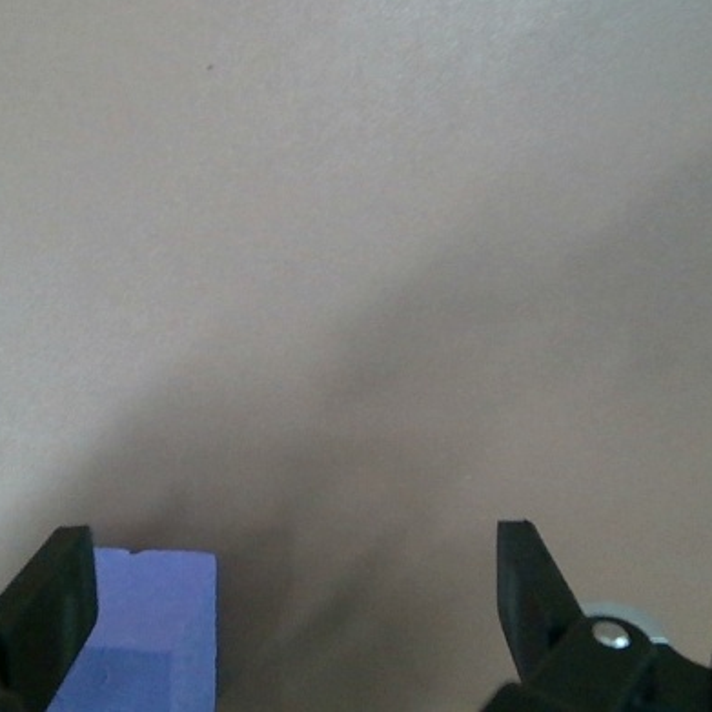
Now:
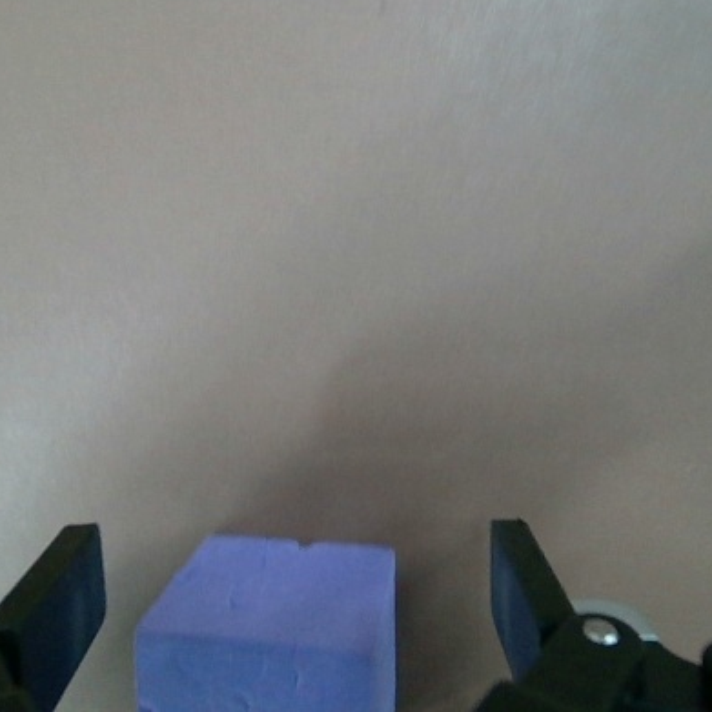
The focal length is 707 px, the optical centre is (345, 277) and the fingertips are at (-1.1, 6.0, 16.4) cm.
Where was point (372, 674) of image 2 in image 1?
[171, 669]
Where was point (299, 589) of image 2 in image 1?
[119, 594]
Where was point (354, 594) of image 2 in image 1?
[168, 598]
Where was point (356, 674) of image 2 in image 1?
[156, 672]
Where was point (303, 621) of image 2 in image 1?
[117, 623]
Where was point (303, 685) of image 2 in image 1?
[109, 683]
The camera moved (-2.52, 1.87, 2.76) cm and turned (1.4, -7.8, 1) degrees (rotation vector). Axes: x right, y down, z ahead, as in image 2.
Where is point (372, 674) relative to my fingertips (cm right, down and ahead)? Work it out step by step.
Match in image 1: (171, 669)
Lens distortion: small
With the camera's turn undone = (171, 669) rotated by (-1.4, 7.8, -1) degrees = (276, 685)
Shift in x = 276 - 372 = -96 px
Pixels from centre = 276 - 345 = -69 px
Depth = (focal length × move right - pixels from centre × move ahead) / shift = (707 × (-2.52) - (-69) × 2.76) / (-96) = (-1781.64 - (-190.44)) / (-96) = -1591.2 / (-96) = 16.6 cm
Right of the camera = (x - centre x) × depth / focal length = (372 - 345) × 16.6 / 707 = 0.6 cm
Down from the camera = (y - centre y) × depth / focal length = (674 - 277) × 16.6 / 707 = 9.3 cm
From the fingertips = (right, down, depth) - fingertips = (0.6, 9.3, 16.6) - (-1.1, 6.0, 16.4) = (1.7, 3.3, 0.2) cm
Between the fingers? no
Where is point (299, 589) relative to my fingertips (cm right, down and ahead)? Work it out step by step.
Match in image 1: (119, 594)
Lens distortion: small
With the camera's turn undone = (119, 594) rotated by (-1.4, 7.8, -1) degrees = (225, 607)
Shift in x = 225 - 299 = -74 px
Pixels from centre = 225 - 345 = -120 px
Depth = (focal length × move right - pixels from centre × move ahead) / shift = (707 × (-2.52) - (-120) × 2.76) / (-74) = (-1781.64 - (-331.2)) / (-74) = -1450.44 / (-74) = 19.6 cm
Right of the camera = (x - centre x) × depth / focal length = (299 - 345) × 19.6 / 707 = -1.3 cm
Down from the camera = (y - centre y) × depth / focal length = (589 - 277) × 19.6 / 707 = 8.6 cm
From the fingertips = (right, down, depth) - fingertips = (-1.3, 8.6, 19.6) - (-1.1, 6.0, 16.4) = (-0.2, 2.6, 3.2) cm
Between the fingers? no
